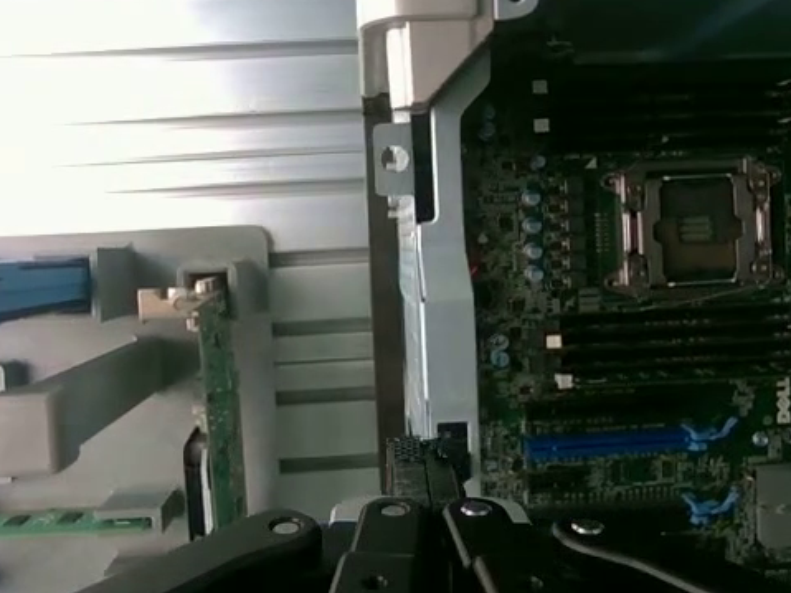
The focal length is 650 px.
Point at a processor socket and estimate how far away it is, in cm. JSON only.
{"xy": [694, 218], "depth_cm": 35.7}
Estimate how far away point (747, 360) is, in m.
0.358
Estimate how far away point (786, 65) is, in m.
0.353
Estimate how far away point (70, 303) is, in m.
0.311
